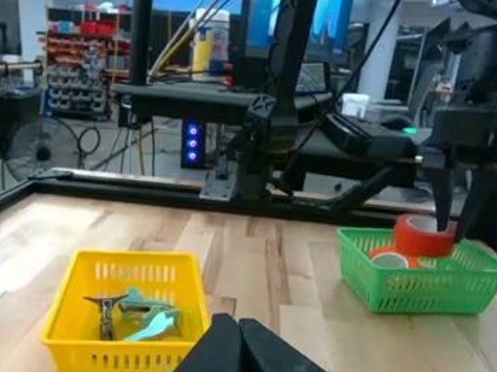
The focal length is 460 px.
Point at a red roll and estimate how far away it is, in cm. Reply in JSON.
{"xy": [421, 240], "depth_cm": 49.4}
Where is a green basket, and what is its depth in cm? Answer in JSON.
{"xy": [455, 286], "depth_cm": 48.2}
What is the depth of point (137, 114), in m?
1.07
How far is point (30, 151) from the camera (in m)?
3.38
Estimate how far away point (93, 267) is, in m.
0.44
